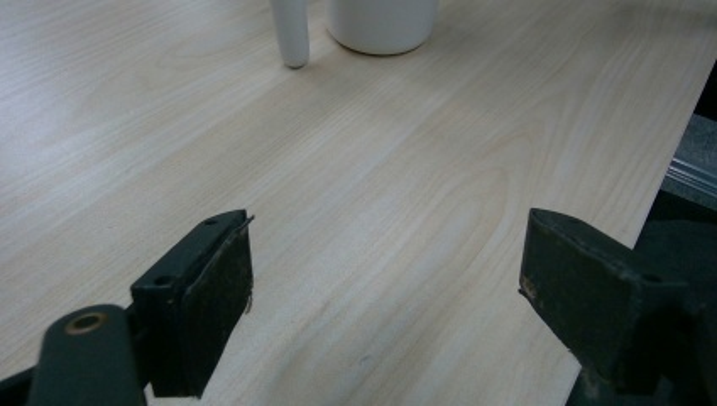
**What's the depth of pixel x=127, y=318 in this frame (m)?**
about 0.064 metres

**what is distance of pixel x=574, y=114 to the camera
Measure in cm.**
about 20.5 centimetres

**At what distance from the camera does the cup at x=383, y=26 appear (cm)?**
about 21.4 centimetres

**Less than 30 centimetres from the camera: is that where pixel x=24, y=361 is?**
yes

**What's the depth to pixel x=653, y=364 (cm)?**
about 6.4 centimetres

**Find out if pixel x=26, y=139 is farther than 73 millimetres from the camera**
yes

